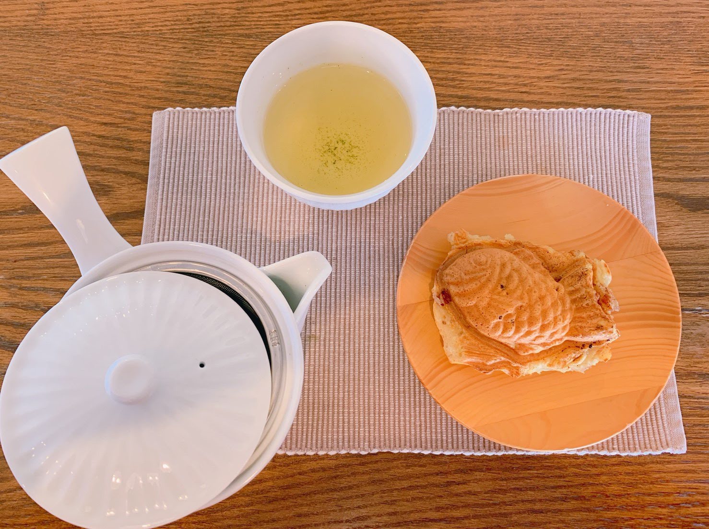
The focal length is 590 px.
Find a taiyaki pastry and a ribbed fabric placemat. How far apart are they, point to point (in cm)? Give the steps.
Taiyaki pastry: pixel (523, 306), depth ~ 32.7 cm
Ribbed fabric placemat: pixel (376, 248), depth ~ 38.8 cm
Gap in the image plane ~ 8.6 cm
Depth gap = 38.8 - 32.7 = 6.1 cm
Total distance = sqrt(gap in the image plane**2 + depth gap**2) = sqrt(8.6**2 + 6.1**2) = 10.5 cm
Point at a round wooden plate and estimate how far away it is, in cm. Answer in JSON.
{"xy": [549, 391], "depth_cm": 34.5}
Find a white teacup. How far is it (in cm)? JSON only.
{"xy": [341, 52], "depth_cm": 33.9}
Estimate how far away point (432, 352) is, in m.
0.34
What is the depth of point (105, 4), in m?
0.43
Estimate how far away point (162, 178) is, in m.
0.40
